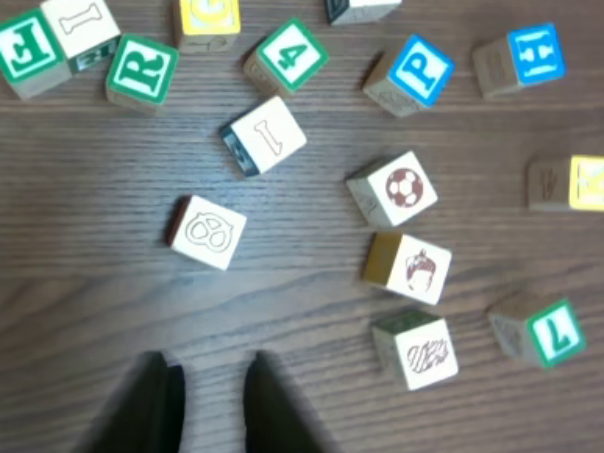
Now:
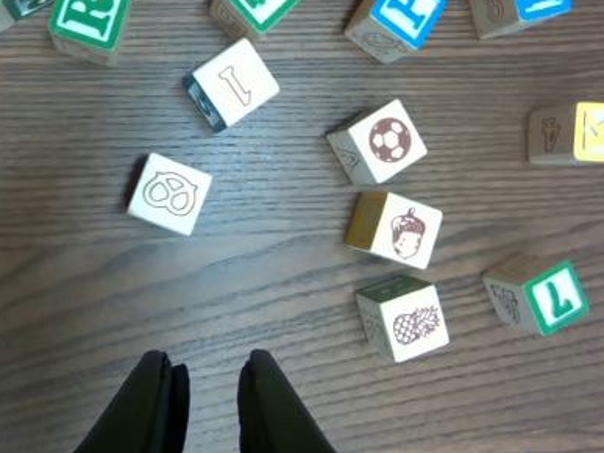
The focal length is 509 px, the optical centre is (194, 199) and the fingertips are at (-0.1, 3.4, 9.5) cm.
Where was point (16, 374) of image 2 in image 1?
[62, 393]
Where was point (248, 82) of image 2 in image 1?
[280, 134]
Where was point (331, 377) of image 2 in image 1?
[349, 403]
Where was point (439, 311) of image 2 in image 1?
[448, 344]
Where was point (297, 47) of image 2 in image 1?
[320, 101]
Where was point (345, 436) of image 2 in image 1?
out of view
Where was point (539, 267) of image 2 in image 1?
[539, 305]
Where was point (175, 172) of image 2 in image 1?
[214, 213]
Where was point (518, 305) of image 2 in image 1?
[521, 339]
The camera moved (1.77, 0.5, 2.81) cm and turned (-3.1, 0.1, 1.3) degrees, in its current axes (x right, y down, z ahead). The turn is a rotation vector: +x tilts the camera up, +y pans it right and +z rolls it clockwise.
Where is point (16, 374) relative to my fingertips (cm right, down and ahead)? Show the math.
In image 1: (62, 393)
Lens distortion: small
With the camera's turn undone = (62, 393) rotated by (3.1, -0.1, -1.3) degrees = (68, 365)
Disparity in x = 68 - 16 = 52 px
Pixels from centre = 68 - 194 = -126 px
Depth = (focal length * move right - pixels from centre * move ahead) / disparity = (509 * 1.77 - (-126) * 2.81) / 52 = (900.93 - (-354.06)) / 52 = 1254.99 / 52 = 24.1 cm
Right of the camera = (x - centre x) * depth / focal length = (16 - 194) * 24.1 / 509 = -8.4 cm
Down from the camera = (y - centre y) * depth / focal length = (374 - 199) * 24.1 / 509 = 8.3 cm
Offset = (right, down, depth) - fingertips = (-8.4, 8.3, 24.1) - (-0.1, 3.4, 9.5) = (-8.3, 4.9, 14.6) cm
Between the fingers? no
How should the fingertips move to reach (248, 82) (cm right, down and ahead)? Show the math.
In image 1: (280, 134)
Lens distortion: small
With the camera's turn undone = (280, 134) rotated by (3.1, -0.1, -1.3) degrees = (278, 104)
Disparity in x = 278 - 248 = 30 px
Pixels from centre = 278 - 194 = 84 px
Depth = (focal length * move right - pixels from centre * move ahead) / disparity = (509 * 1.77 - 84 * 2.81) / 30 = (900.93 - 236.04) / 30 = 664.89 / 30 = 22.2 cm
Right of the camera = (x - centre x) * depth / focal length = (248 - 194) * 22.2 / 509 = 2.4 cm
Down from the camera = (y - centre y) * depth / focal length = (82 - 199) * 22.2 / 509 = -5.1 cm
Offset = (right, down, depth) - fingertips = (2.4, -5.1, 22.2) - (-0.1, 3.4, 9.5) = (2.5, -8.5, 12.7) cm
Between the fingers? no
